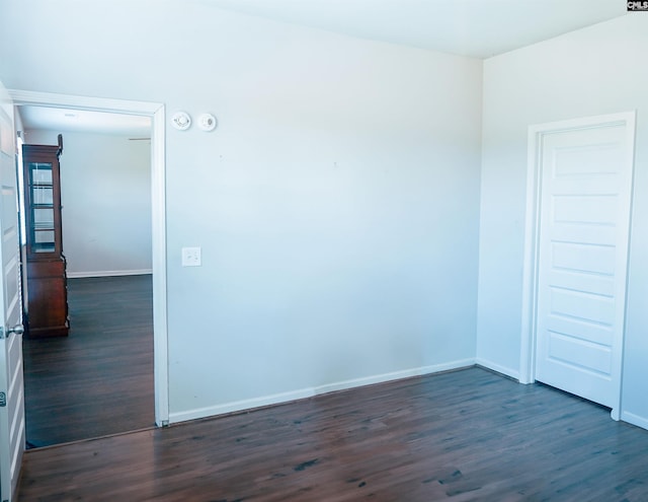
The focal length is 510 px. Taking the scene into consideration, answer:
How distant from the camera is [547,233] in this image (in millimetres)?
4062

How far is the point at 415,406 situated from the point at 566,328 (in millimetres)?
1353

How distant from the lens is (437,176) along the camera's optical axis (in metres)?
4.32

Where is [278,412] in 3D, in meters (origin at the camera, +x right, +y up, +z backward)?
(-0.32, -1.14, -3.61)

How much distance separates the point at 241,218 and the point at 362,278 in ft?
3.67

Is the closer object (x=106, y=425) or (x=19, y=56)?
(x=19, y=56)

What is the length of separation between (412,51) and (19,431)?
12.3 feet

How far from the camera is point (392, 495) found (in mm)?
2596

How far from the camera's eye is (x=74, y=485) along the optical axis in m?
2.66

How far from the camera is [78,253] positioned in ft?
31.2

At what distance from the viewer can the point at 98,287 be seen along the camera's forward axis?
855 centimetres

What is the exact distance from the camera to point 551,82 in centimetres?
389

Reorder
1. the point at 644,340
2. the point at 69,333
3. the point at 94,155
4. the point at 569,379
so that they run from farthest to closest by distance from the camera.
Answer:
the point at 94,155
the point at 69,333
the point at 569,379
the point at 644,340

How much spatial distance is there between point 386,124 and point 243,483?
9.06 feet

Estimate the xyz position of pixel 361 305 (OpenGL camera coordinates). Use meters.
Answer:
(0.30, -0.44, -4.05)

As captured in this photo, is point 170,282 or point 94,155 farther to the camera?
point 94,155

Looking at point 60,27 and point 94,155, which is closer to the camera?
point 60,27

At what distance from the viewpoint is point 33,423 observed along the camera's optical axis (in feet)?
11.1

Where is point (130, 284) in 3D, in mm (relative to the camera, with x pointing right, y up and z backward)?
(-3375, -582, -8852)

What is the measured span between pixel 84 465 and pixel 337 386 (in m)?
1.85

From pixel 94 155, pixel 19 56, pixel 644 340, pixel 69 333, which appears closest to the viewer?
pixel 19 56

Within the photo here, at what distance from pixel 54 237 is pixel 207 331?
309cm

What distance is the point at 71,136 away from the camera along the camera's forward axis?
9.30 metres
